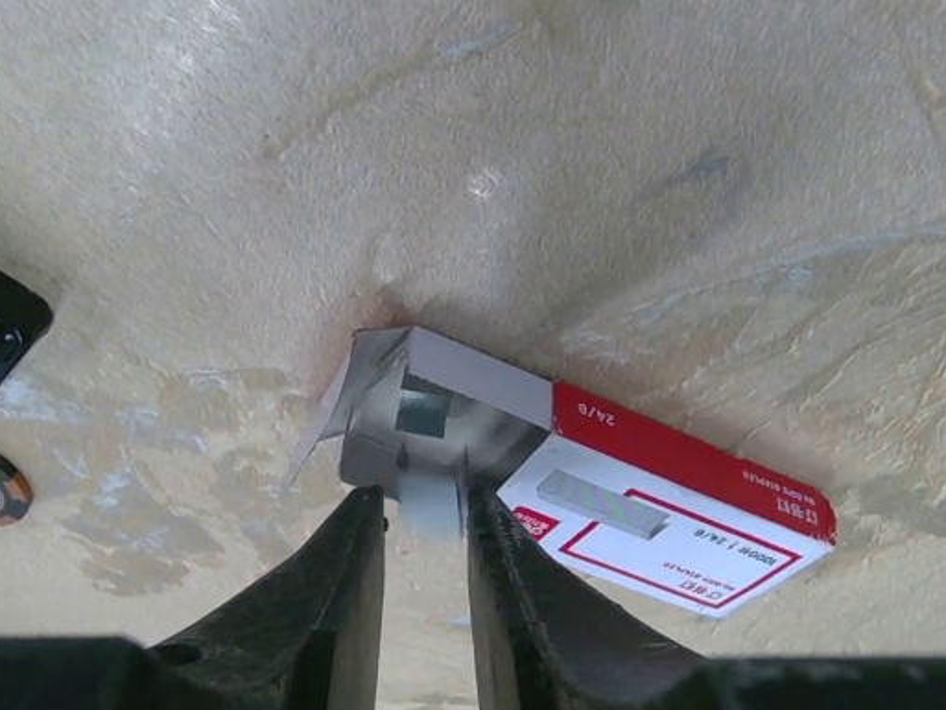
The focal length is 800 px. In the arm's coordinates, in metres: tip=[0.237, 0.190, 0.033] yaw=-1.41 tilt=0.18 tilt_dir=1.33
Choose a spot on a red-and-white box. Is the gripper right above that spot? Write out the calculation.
Red-and-white box: at (653, 513)
Going straight down, the gripper lands at: (434, 492)
Offset right in the image ≈ 0.043 m
Offset up in the image ≈ -0.003 m
Image right, in the arm's axes = (cos(yaw), sin(yaw)) = (cos(-1.41), sin(-1.41)) = (0.160, -0.987)
Image up, in the arm's axes = (-sin(yaw), cos(yaw)) = (0.987, 0.160)
Move = offset right × image right + offset up × image up = 0.043 × (0.160, -0.987) + (-0.003) × (0.987, 0.160) = (0.004, -0.043) m
Target = tip + move = (0.237, 0.190) + (0.004, -0.043) = (0.241, 0.147) m
Distance to move = √(0.004² + (-0.043)²) = 0.043 m
Lined up (within 0.02 m)? 0.043 ≥ 0.02, so no
